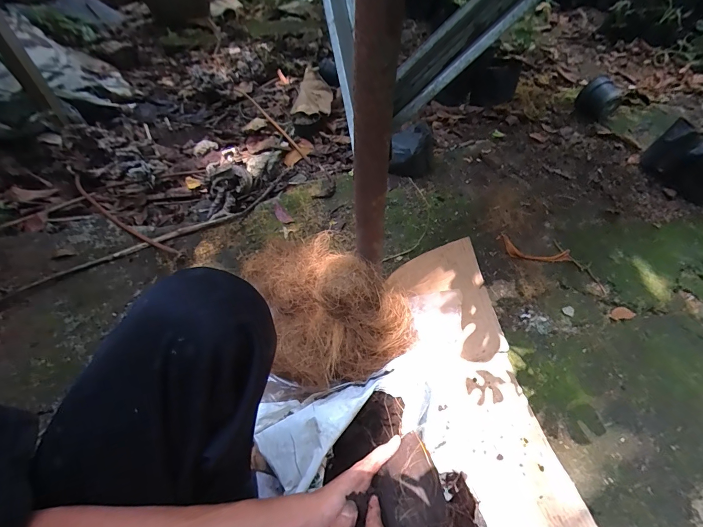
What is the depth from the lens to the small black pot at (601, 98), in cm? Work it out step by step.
Edge pixels: (612, 80), (580, 113)
Actual size across the view ≈ 15.7 cm
Size in the image = √((612 − 580)² + (113 − 80)²) = 46 px
Focal length ≈ 350 px
Distance = focal length × actual size / size in the image = 350 × 15.7 / 46 = 119.5 cm
